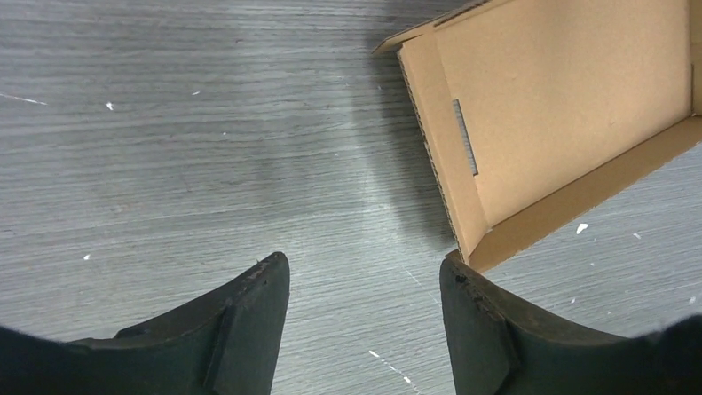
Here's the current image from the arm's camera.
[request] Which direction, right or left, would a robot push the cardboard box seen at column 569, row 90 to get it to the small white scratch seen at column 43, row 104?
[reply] Left
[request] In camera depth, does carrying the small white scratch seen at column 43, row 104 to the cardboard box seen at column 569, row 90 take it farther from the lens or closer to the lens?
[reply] Farther
